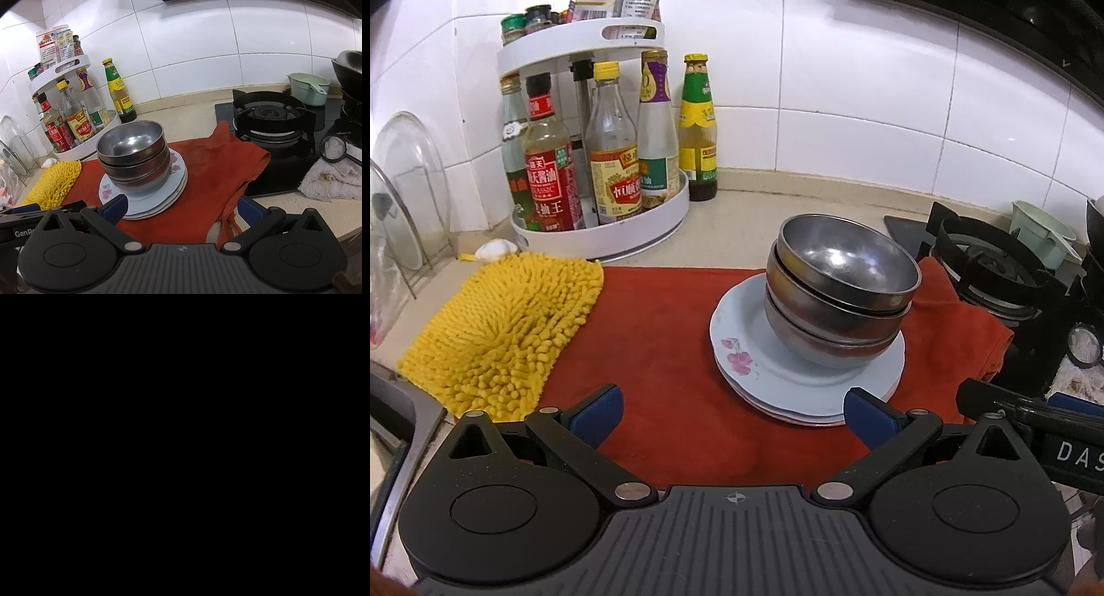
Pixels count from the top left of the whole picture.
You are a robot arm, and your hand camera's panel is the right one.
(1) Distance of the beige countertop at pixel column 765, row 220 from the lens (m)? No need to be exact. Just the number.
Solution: 0.52
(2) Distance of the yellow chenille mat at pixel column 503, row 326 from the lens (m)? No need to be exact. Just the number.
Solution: 0.31
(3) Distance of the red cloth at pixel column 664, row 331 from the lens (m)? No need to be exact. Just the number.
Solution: 0.33
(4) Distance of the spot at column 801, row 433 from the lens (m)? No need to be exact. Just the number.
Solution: 0.25
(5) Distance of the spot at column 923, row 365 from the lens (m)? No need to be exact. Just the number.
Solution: 0.29
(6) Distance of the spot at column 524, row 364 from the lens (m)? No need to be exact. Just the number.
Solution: 0.27
